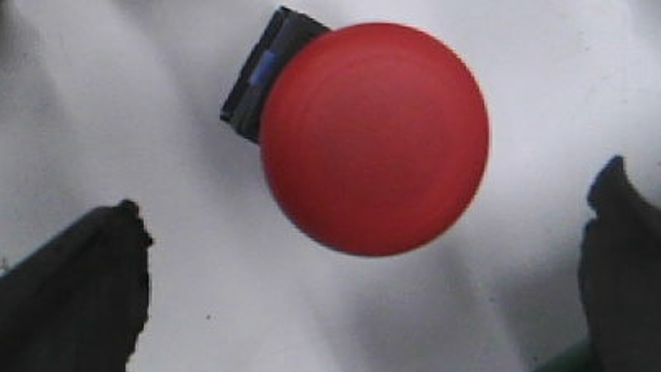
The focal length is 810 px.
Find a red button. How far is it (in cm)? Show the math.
Pixel: (375, 118)
Edge pixels: (293, 221), (457, 57)
Size in pixels = sqrt((457 - 293)^2 + (221 - 57)^2) = 232 px
Real size: about 3.8 cm
Depth = focal length * real size / size in pixels = 810 * 3.8 / 232 = 13.3 cm
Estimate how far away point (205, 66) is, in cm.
19.8
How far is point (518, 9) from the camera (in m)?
0.216
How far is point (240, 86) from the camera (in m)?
0.185
